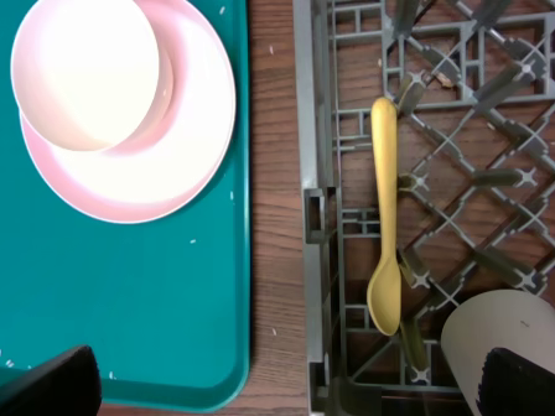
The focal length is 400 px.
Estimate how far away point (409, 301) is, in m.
0.30
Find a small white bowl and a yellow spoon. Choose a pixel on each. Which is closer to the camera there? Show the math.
Small white bowl: at (89, 61), depth ~ 33.1 cm
Yellow spoon: at (384, 291), depth ~ 26.0 cm
Depths: 26.0 < 33.1
Answer: yellow spoon
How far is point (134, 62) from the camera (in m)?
0.33
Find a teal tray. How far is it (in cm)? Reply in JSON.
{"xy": [60, 280], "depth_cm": 36.1}
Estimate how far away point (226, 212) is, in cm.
32.5
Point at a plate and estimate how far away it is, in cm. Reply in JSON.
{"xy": [128, 183], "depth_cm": 33.6}
